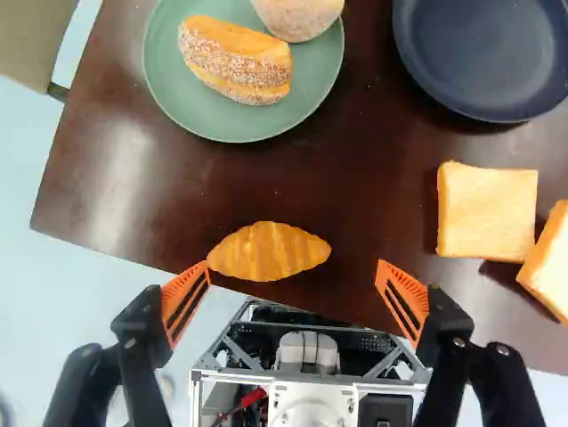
### The golden-orange croissant at x=268, y=252 or the green plate at x=244, y=120, which one's closer?
golden-orange croissant

### The spot at x=158, y=405 or the dark blue plate at x=484, y=53, which one's closer?
spot at x=158, y=405

### The spot at x=262, y=86 or the spot at x=145, y=361, which one's closer?
spot at x=145, y=361

### What is the distance between the camera and the spot at x=496, y=260, in millimetres? A rough figure will do. Number only.
237

